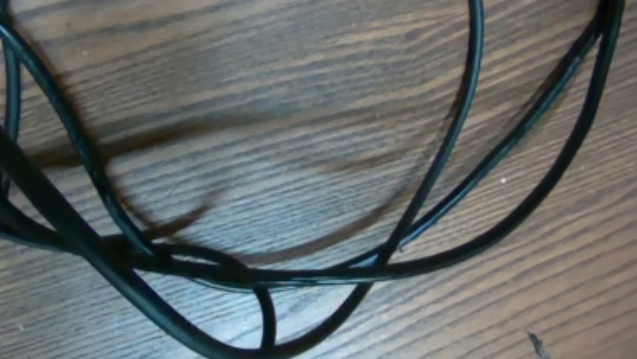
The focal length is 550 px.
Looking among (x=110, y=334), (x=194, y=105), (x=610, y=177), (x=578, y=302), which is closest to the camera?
(x=194, y=105)

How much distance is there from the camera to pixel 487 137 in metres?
0.220

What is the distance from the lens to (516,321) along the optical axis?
0.261 meters

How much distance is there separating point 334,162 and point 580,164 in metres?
0.107

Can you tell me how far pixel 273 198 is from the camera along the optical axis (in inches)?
8.00

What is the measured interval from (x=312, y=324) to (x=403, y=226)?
56 millimetres

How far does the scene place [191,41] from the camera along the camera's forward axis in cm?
17.5

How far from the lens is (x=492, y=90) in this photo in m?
0.213

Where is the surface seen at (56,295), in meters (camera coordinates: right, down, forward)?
(-0.097, 0.043, 0.192)

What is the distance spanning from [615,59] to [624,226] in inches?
3.10

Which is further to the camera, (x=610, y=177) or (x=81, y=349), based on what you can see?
(x=610, y=177)

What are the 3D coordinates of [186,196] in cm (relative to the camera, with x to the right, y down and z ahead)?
(-4.8, 0.6, 19.3)

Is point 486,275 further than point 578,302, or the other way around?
point 578,302

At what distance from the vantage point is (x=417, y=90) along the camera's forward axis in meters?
0.204

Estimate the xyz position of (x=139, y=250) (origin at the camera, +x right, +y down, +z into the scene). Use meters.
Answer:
(-0.065, 0.025, 0.191)

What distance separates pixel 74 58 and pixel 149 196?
5.2cm

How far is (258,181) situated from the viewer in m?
0.199

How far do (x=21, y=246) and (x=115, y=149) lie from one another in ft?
0.162

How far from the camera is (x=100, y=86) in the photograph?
6.78 inches

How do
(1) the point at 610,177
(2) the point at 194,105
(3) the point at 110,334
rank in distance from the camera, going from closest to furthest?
(2) the point at 194,105, (3) the point at 110,334, (1) the point at 610,177

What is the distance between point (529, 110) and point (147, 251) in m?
0.155

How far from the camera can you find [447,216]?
228 mm

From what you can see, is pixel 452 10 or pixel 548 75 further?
pixel 548 75
